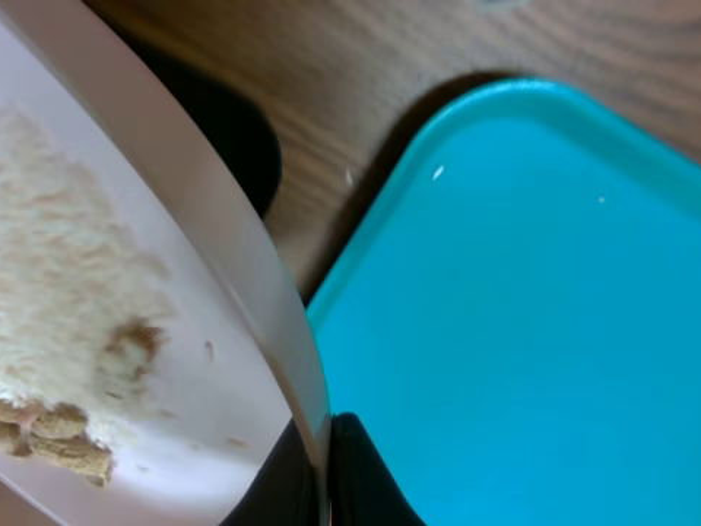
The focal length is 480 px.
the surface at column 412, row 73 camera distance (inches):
7.2
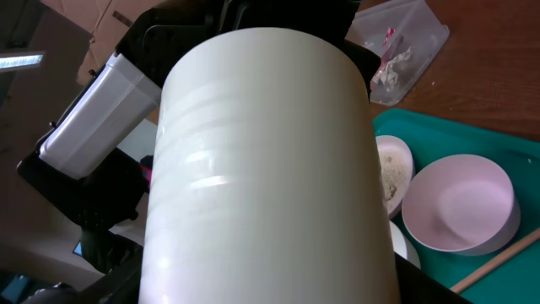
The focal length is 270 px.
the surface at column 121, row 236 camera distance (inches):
14.4
